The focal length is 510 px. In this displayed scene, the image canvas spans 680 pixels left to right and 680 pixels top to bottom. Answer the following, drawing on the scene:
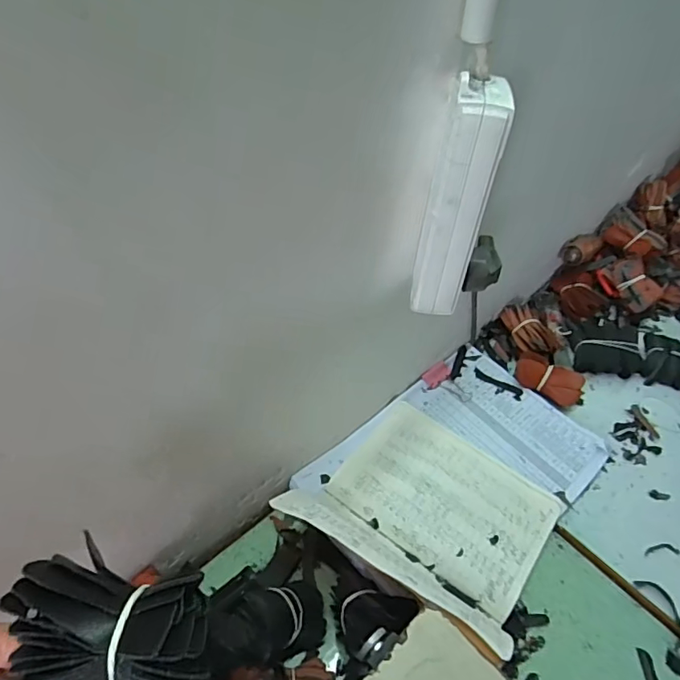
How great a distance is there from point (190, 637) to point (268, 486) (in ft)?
1.04

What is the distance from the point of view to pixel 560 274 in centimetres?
76.2

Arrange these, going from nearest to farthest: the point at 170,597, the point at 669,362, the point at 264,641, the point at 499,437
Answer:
1. the point at 170,597
2. the point at 264,641
3. the point at 499,437
4. the point at 669,362

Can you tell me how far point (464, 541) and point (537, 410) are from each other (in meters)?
0.20

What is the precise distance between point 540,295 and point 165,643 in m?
0.70

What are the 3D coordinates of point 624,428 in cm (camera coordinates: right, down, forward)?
(34.2, 10.6, 61.6)

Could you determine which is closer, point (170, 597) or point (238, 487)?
point (170, 597)

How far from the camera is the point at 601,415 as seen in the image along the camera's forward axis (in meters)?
0.63

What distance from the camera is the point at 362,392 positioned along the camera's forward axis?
0.57m

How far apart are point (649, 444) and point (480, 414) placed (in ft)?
0.67

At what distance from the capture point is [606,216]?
0.77 meters

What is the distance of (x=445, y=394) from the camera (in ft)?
2.05

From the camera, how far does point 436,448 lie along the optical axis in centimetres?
57.0

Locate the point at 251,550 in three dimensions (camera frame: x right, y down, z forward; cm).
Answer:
(-8.9, 21.1, 51.3)

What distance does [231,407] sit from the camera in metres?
0.41

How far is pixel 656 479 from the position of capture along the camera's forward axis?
574mm

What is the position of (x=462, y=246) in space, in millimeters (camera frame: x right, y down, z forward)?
(87, -67, 365)

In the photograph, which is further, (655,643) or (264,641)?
(655,643)

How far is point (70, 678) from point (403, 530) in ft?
1.17

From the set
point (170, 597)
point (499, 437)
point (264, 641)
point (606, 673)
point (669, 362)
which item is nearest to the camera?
point (170, 597)

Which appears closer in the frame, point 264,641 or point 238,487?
point 264,641

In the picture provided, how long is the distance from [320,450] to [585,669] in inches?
12.28

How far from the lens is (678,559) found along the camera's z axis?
20.60 inches
